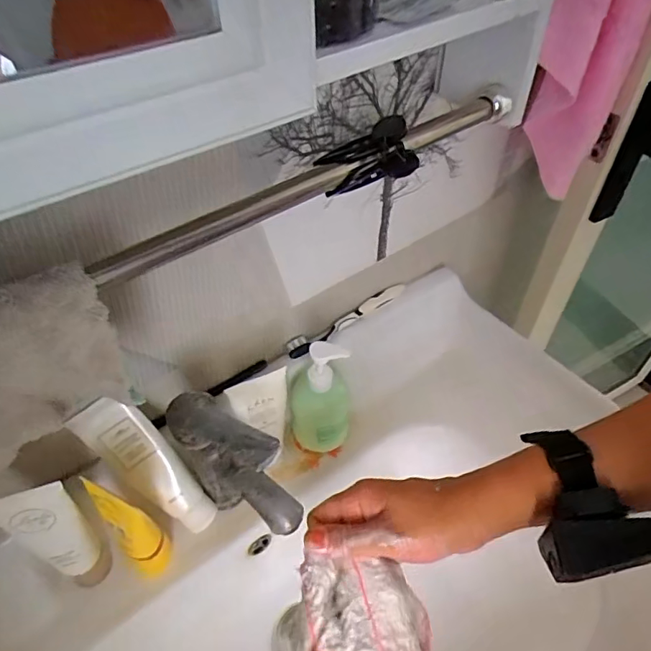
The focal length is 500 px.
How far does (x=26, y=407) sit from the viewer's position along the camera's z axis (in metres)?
0.298

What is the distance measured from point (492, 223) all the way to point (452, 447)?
0.347 meters

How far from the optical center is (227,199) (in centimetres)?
42.7

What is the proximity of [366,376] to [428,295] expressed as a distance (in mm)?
148

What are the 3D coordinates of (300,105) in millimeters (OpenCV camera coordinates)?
(-13, -117, 266)

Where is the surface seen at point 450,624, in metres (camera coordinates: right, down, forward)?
(0.119, 0.286, 0.479)

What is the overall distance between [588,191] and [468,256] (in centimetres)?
17.7

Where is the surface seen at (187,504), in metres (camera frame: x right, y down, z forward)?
(-0.136, 0.178, 0.496)

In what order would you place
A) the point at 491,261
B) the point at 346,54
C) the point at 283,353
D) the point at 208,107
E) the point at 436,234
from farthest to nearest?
the point at 491,261
the point at 436,234
the point at 283,353
the point at 346,54
the point at 208,107

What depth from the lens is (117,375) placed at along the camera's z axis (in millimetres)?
316

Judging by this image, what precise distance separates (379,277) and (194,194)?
0.956 ft

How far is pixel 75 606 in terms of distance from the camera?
0.466 m

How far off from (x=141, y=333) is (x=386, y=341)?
0.995ft

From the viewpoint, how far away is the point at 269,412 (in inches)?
20.27

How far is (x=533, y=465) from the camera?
34.1 cm

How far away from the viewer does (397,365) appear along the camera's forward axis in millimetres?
627

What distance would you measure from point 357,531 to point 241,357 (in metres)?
0.263

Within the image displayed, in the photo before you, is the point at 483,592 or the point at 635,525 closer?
the point at 635,525

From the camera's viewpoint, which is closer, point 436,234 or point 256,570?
point 256,570

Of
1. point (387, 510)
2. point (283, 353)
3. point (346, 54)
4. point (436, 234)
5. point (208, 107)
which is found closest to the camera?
point (208, 107)

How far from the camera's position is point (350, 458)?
58.0 centimetres

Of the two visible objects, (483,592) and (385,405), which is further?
(385,405)

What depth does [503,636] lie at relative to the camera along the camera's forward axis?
0.464 meters
